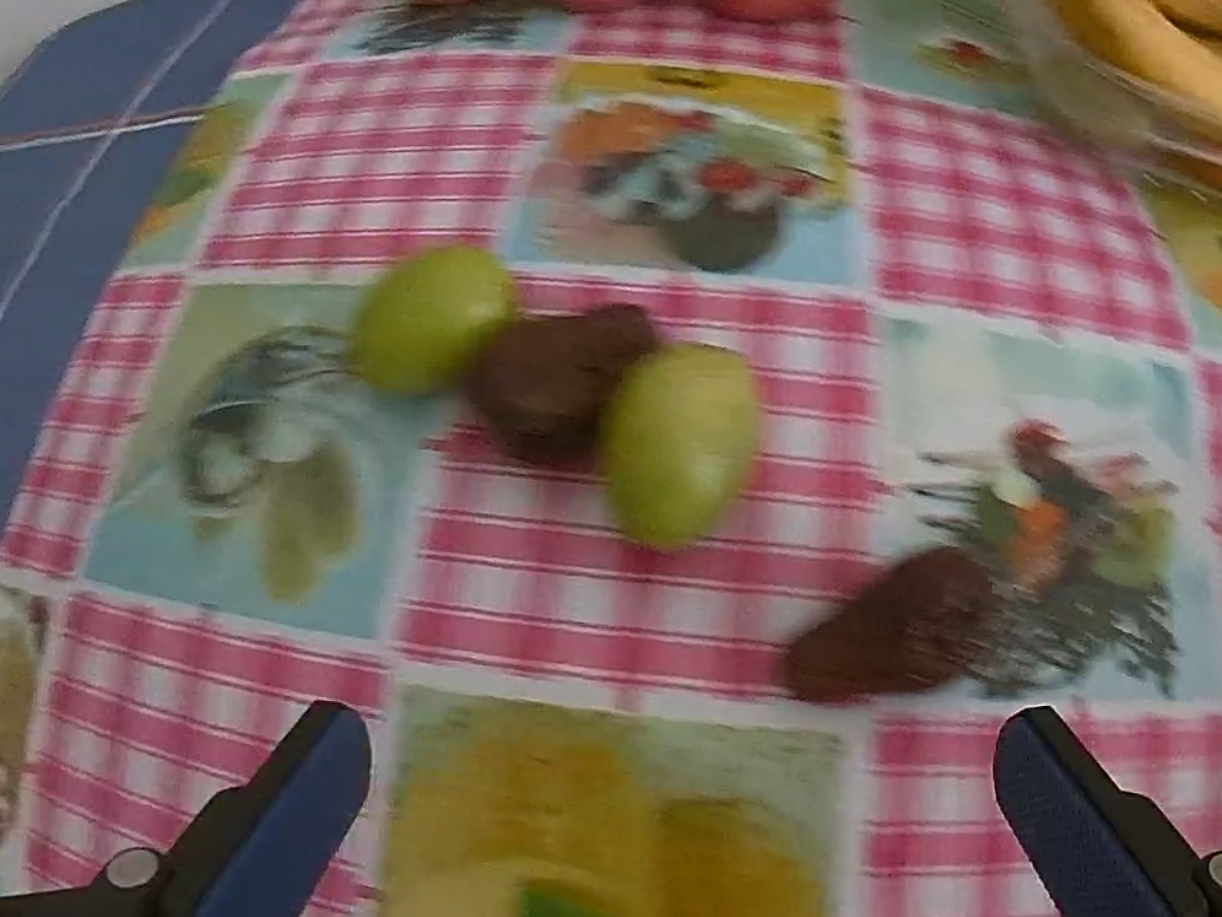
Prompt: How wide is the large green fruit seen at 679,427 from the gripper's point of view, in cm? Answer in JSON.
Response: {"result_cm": 3.8}

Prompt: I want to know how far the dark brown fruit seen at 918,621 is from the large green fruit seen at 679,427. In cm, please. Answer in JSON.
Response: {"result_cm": 7.1}

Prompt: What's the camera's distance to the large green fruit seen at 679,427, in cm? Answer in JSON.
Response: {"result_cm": 17.3}

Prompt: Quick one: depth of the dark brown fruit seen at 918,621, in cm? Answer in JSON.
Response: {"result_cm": 16.4}

